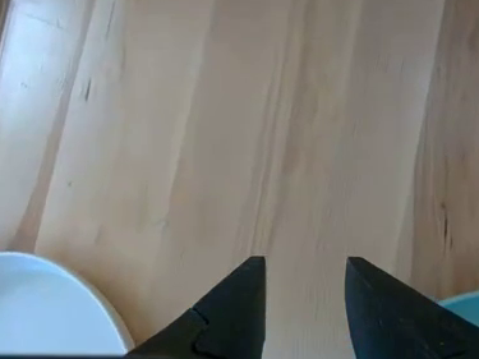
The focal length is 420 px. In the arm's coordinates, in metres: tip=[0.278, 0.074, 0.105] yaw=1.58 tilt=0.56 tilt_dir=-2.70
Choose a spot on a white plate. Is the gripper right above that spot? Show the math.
White plate: pixel (8, 304)
Spot straight below the gripper: (350, 272)
Offset right in the image ~ -0.219 m
Offset up in the image ~ -0.021 m
Image right, in the arm's axes = (cos(yaw), sin(yaw)) = (cos(1.58), sin(1.58)) = (-0.009, 1.000)
Image up, in the arm's axes = (-sin(yaw), cos(yaw)) = (-1.000, -0.009)
Move = offset right * image right + offset up * image up = -0.219 * (-0.009, 1.000) + (-0.021) * (-1.000, -0.009) = (0.023, -0.219) m
Target = tip + move = (0.278, 0.074) + (0.023, -0.219) = (0.301, -0.145) m
Distance to move = sqrt(0.023**2 + (-0.219)**2) = 0.220 m
Lined up (within 0.02 m)? 0.220 >= 0.02, so no
